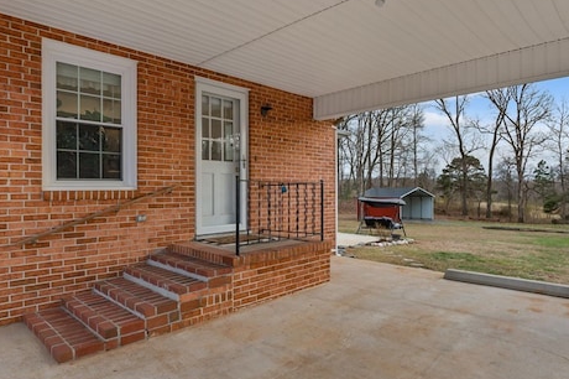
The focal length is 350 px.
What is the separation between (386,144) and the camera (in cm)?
2209

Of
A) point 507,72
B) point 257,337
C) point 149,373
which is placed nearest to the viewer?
point 149,373

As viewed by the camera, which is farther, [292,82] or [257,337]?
[292,82]

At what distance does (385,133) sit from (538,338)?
20061mm

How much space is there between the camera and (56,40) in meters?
4.01

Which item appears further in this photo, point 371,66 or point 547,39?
point 371,66

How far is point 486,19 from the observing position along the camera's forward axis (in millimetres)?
3308

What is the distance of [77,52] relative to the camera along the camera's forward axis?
13.6 feet

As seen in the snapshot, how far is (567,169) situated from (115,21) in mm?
21094

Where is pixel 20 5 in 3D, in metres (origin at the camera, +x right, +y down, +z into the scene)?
(-2.38, -1.67, 3.56)

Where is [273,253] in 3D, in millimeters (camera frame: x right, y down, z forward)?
(-104, 771, 4281)

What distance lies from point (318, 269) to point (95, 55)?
3713 mm

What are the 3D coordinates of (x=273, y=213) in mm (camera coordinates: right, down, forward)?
(-147, 418, 6073)

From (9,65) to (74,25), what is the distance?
72 centimetres

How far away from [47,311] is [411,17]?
465 centimetres

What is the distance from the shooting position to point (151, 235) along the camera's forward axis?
4.62m

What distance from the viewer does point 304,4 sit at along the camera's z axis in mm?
3246

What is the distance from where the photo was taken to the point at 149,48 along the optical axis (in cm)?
449

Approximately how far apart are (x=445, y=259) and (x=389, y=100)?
13.1 feet

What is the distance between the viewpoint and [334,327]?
10.9 feet

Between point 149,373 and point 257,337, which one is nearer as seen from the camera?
point 149,373

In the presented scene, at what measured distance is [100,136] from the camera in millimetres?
4401

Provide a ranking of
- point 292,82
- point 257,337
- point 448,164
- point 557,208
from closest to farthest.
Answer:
point 257,337, point 292,82, point 557,208, point 448,164
